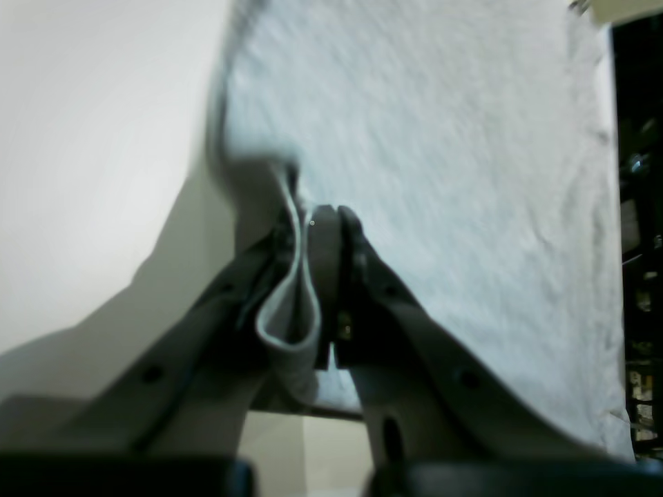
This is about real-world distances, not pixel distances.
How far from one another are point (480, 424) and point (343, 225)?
0.210 feet

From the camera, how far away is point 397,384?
0.247 ft

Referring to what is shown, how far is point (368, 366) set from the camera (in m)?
0.09

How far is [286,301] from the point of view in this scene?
3.67 inches

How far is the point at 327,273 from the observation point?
9.9 centimetres

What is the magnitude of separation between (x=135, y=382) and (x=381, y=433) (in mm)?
54

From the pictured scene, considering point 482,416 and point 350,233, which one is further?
point 350,233

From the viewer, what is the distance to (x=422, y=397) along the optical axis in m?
0.07

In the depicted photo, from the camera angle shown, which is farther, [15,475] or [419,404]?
[419,404]

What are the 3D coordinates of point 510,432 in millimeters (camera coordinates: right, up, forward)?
(26, -27, 54)

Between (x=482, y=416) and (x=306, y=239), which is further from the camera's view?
(x=306, y=239)

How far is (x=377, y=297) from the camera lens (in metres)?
0.08

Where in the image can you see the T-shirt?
(456, 139)

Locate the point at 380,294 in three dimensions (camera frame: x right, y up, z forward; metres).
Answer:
(0.011, -0.010, 0.085)

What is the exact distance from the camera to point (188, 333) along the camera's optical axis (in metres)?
0.07

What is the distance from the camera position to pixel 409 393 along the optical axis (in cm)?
7.0

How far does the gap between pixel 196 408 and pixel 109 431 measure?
14mm

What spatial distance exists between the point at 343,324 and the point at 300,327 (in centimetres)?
1.1
